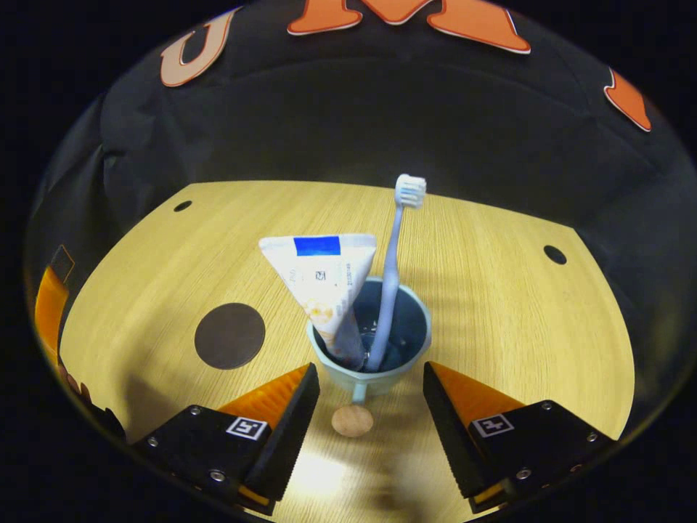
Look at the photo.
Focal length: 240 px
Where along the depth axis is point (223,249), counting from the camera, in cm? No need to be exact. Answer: roughly 31 centimeters
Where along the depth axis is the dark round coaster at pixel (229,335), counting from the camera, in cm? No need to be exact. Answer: roughly 21 centimeters
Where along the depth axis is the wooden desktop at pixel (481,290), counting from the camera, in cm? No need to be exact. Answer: roughly 24 centimeters
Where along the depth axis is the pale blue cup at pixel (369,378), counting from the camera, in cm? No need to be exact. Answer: roughly 10 centimeters
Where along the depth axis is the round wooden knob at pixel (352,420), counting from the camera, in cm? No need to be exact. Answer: roughly 8 centimeters
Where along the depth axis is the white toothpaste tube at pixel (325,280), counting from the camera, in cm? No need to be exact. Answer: roughly 8 centimeters
